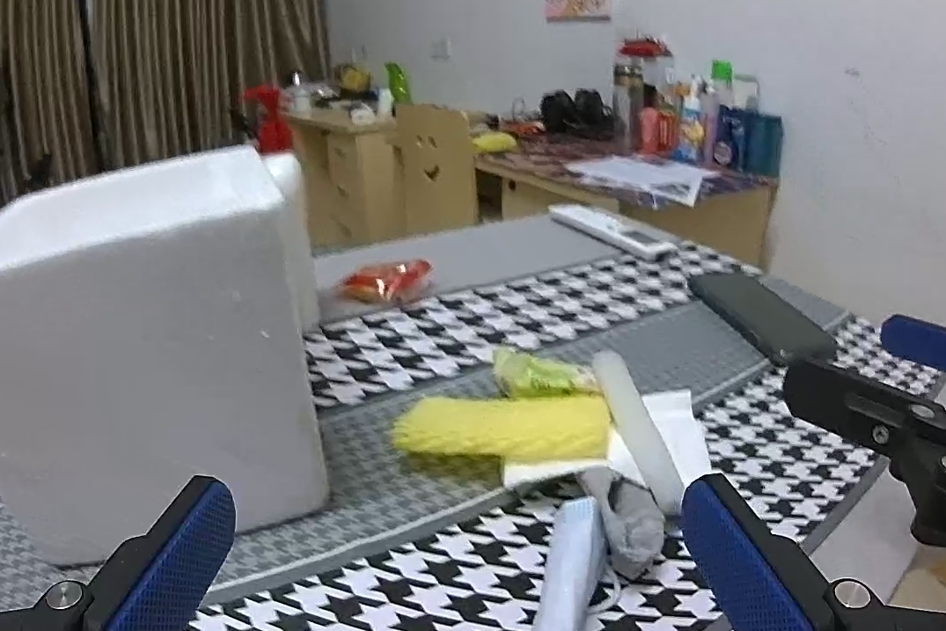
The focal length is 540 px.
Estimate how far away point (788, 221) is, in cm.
109.9
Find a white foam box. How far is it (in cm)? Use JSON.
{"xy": [128, 342], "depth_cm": 18.4}
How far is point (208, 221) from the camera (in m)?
0.182
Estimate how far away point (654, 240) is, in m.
0.588
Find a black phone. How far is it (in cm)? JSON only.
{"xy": [761, 316], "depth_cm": 42.5}
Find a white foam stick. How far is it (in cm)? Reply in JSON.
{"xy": [638, 426], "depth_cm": 26.9}
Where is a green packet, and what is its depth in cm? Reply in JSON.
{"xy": [532, 375], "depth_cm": 31.6}
